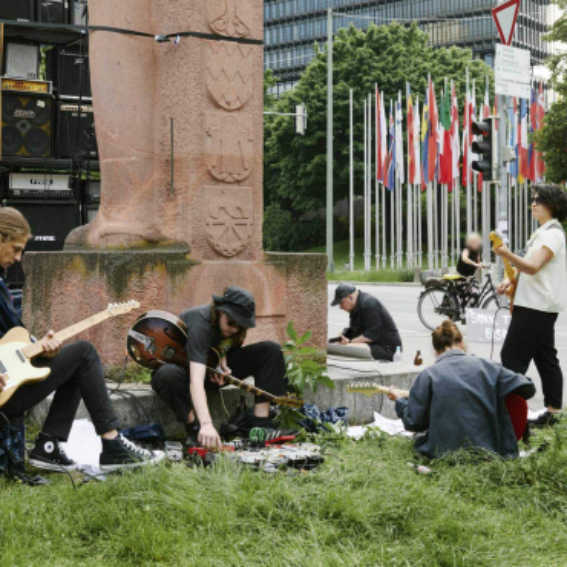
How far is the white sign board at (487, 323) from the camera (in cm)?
736.7
